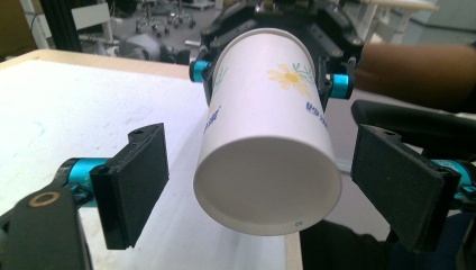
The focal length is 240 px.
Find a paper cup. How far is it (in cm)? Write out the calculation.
Pixel: (266, 182)
Edge pixels: (201, 148), (323, 119)
Size in the image = sqrt((323 - 201)**2 + (148 - 119)**2) = 125 px
Real size ~ 4.9 cm
Depth = focal length * real size / size in the image = 240 * 4.9 / 125 = 9.4 cm
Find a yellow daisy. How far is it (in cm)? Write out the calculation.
Pixel: (286, 75)
Edge pixels: (273, 70), (309, 91)
Size in the image = sqrt((309 - 273)**2 + (91 - 70)**2) = 42 px
Real size ~ 1.8 cm
Depth = focal length * real size / size in the image = 240 * 1.8 / 42 = 10.3 cm
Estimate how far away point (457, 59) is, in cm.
27.6
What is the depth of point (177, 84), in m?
0.451
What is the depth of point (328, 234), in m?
0.343
